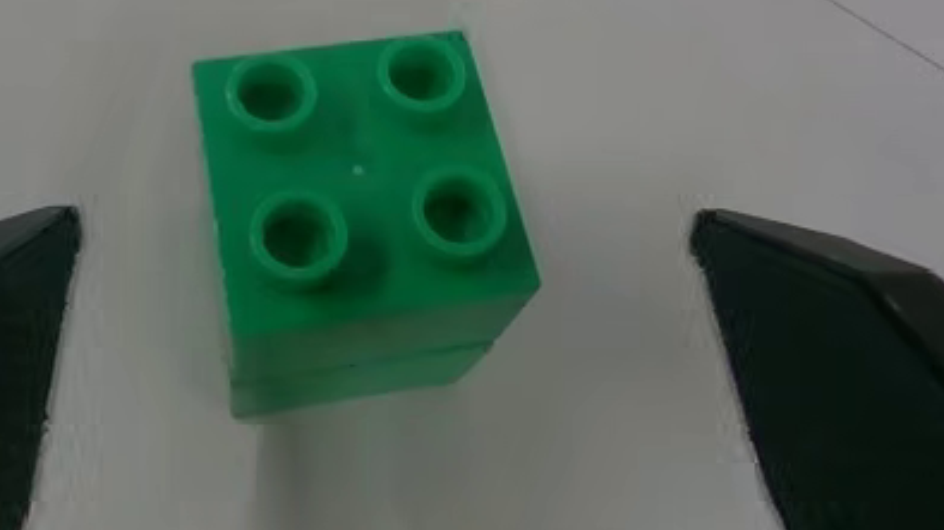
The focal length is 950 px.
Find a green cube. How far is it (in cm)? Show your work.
Location: (362, 214)
Endpoints: (216, 239), (516, 204)
Size in pixels = √((516 - 216)² + (239 - 204)²) = 302 px
Real size ≈ 3.2 cm
Depth = focal length × real size / size in pixels = 950 × 3.2 / 302 = 10.1 cm
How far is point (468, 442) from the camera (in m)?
0.121
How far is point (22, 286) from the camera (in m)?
0.082
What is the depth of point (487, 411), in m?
0.123
